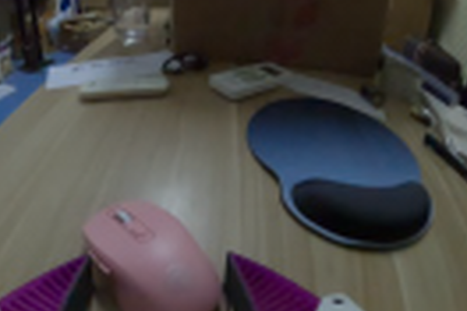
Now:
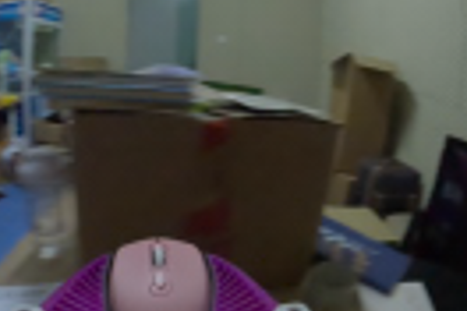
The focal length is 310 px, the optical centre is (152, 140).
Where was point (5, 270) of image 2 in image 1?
[89, 53]
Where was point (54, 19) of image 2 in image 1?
out of view
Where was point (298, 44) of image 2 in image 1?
out of view
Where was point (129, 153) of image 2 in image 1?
out of view
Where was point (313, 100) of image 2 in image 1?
out of view
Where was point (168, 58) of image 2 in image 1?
out of view
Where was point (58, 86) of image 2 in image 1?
out of view
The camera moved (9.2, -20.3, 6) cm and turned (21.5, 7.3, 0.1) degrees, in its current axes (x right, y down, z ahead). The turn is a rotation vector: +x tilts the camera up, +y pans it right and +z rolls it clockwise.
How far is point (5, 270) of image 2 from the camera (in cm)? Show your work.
Match in image 1: (89, 53)
Lens distortion: too large to triangulate
Depth by eye ≈ 51.8 cm
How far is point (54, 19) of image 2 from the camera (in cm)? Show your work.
Match in image 1: out of view, so can't triangulate
Depth by eye ≈ 346.8 cm
